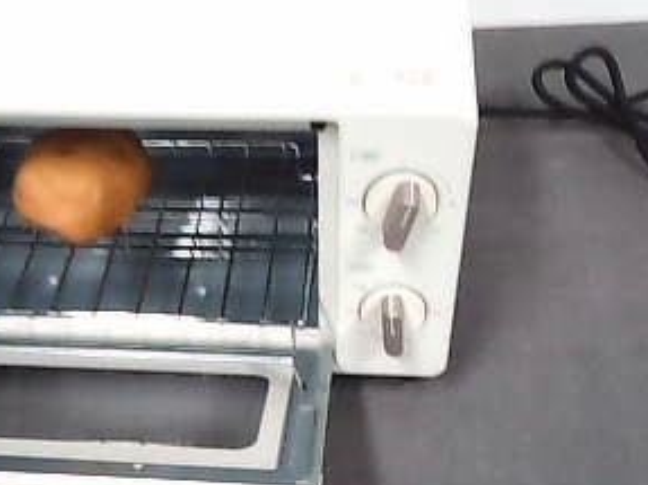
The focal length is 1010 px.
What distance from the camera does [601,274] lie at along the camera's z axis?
0.704 metres

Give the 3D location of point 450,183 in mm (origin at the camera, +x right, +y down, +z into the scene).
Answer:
(61, -28, 503)

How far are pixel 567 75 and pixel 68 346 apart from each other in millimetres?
444

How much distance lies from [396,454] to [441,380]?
0.066 m

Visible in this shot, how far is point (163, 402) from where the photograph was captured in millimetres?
606

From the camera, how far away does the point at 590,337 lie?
25.91 inches

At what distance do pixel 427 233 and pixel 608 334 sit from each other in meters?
0.198

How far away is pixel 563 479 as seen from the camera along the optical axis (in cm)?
57.2

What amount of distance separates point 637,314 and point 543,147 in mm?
186

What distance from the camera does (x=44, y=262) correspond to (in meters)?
0.658

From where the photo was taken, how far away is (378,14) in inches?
21.65

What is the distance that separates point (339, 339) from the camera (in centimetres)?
57.4

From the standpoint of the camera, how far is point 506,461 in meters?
0.581

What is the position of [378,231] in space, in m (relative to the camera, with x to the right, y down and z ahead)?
(0.027, -0.005, 0.523)

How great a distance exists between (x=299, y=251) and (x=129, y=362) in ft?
0.458

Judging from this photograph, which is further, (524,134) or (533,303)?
(524,134)

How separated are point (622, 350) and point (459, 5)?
242mm

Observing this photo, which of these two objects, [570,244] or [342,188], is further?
[570,244]

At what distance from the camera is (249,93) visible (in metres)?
0.493

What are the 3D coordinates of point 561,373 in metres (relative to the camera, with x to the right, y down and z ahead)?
(0.145, 0.081, 0.635)

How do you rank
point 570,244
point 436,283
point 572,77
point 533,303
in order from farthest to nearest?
point 572,77 → point 570,244 → point 533,303 → point 436,283

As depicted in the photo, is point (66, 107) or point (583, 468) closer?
point (66, 107)

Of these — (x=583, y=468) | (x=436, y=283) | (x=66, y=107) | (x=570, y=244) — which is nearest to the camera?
(x=66, y=107)
